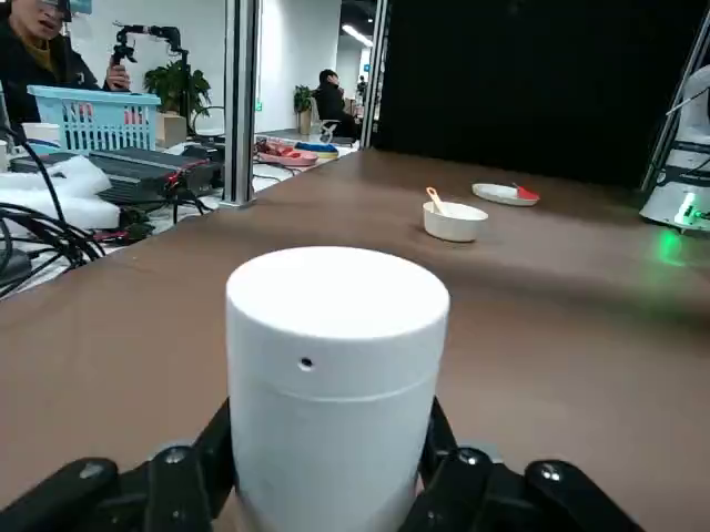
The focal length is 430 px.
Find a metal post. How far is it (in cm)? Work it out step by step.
Position in the image: (242, 149)
Opposite edges: (226, 103), (254, 103)
Size in the image = 254 - 226 = 28 px
Actual size ≈ 4.7 cm
Depth = focal length * actual size / size in the image = 430 * 4.7 / 28 = 72.2 cm
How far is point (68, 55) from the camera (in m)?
1.627
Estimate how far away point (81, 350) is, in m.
0.361
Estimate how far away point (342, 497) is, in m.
0.097
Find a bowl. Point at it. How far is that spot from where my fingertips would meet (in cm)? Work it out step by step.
Where the fingertips would meet: at (334, 411), depth ≈ 15.6 cm
Bowl: at (462, 224), depth ≈ 74.9 cm
Forward = object depth - fingertip depth = 74.9 - 15.6 = 59.3 cm
Right of the fingertips ≈ 19.1 cm
Down from the fingertips ≈ -13.4 cm
Straight-line distance = sqrt(forward^2 + right^2 + down^2) = sqrt(59.3^2 + 19.1^2 + (-13.4)^2) = 63.7 cm
